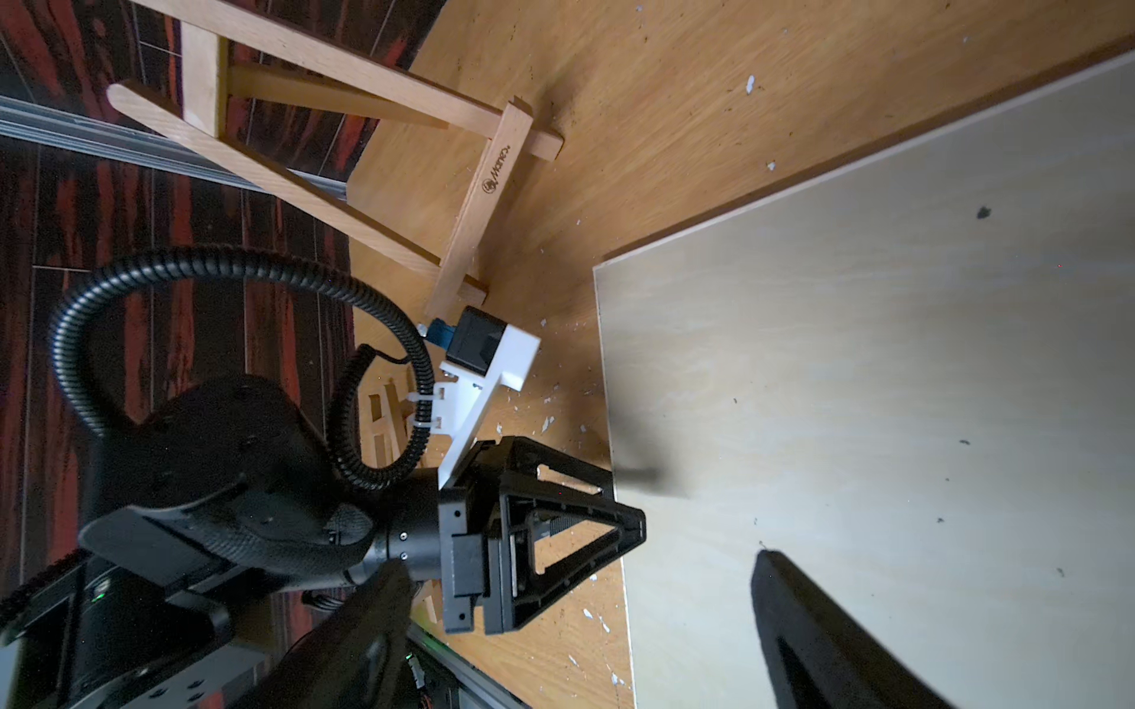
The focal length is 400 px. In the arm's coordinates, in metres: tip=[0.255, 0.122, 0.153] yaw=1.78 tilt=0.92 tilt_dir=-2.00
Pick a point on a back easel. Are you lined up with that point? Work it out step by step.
Back easel: at (380, 92)
Spot straight below the gripper: (786, 471)
Gap right in the picture ≈ -0.227 m
Gap up in the picture ≈ 0.229 m
Picture right, in the arm's axes = (cos(yaw), sin(yaw)) = (cos(1.78), sin(1.78)) = (-0.208, 0.978)
Picture up, in the arm's axes = (-sin(yaw), cos(yaw)) = (-0.978, -0.208)
Move = gap right × picture right + gap up × picture up = -0.227 × (-0.208, 0.978) + 0.229 × (-0.978, -0.208) = (-0.177, -0.270) m
Target = tip + move = (0.255, 0.122) + (-0.177, -0.270) = (0.078, -0.148) m
Length of the move = √((-0.177)² + (-0.270)²) = 0.323 m
Lined up (within 0.02 m)? 0.323 ≥ 0.02, so no
